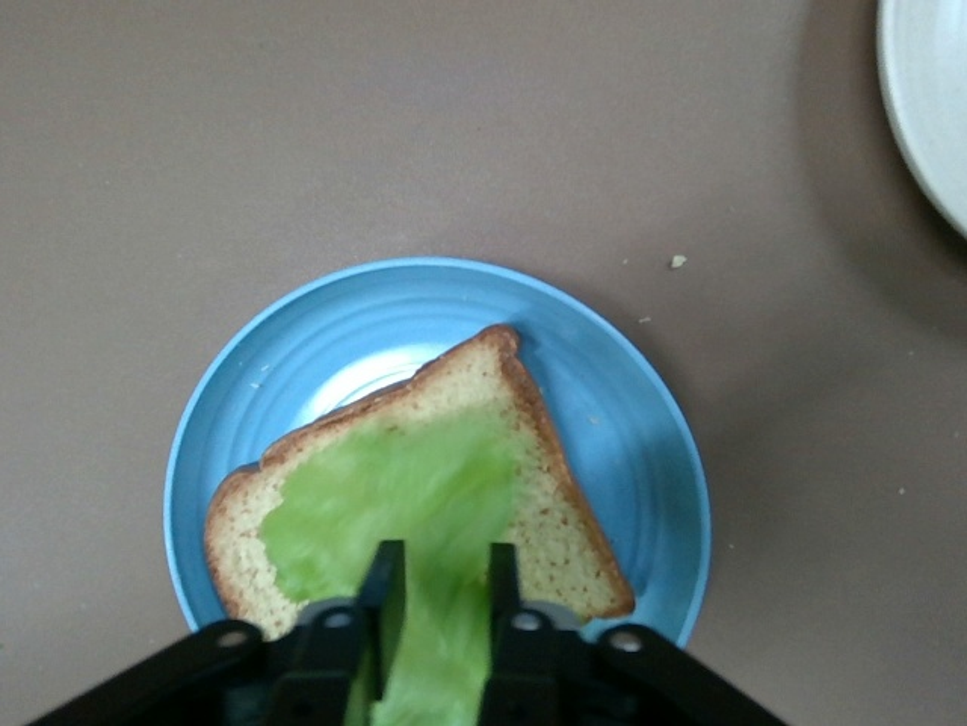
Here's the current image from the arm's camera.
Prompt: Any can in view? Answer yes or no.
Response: no

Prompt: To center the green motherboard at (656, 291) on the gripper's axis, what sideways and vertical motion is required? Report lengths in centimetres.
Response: I'd need a view that shows the green motherboard, and this one doesn't.

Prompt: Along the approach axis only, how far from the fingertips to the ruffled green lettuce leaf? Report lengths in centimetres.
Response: 3.8 centimeters

